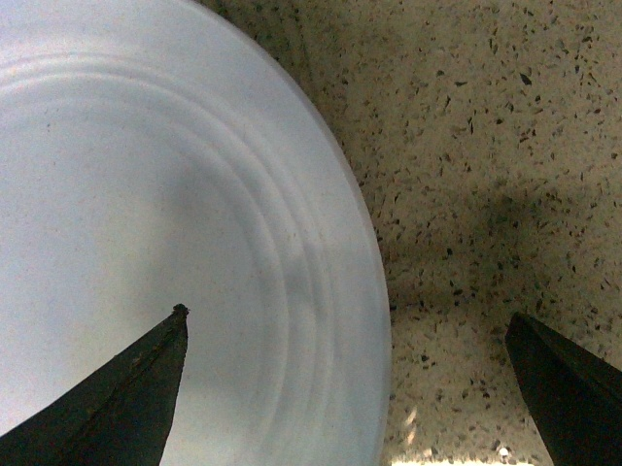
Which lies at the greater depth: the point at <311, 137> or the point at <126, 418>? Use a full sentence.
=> Ranking the point at <311, 137> and the point at <126, 418> by depth, the farther comes out as the point at <311, 137>.
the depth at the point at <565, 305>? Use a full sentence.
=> The point at <565, 305> appears at a camera distance of 0.115 m.
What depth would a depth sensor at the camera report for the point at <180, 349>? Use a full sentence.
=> In camera coordinates, the point at <180, 349> has a depth of 0.095 m.
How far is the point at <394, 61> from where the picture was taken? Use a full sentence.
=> The point at <394, 61> has a depth from the camera of 0.129 m.
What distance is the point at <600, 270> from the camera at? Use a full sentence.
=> From the viewpoint of this photo, the point at <600, 270> is 0.115 m away.
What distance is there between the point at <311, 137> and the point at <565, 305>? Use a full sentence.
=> The estimated distance from the point at <565, 305> to the point at <311, 137> is 0.091 m.
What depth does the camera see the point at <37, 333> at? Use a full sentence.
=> The depth of the point at <37, 333> is 0.127 m.
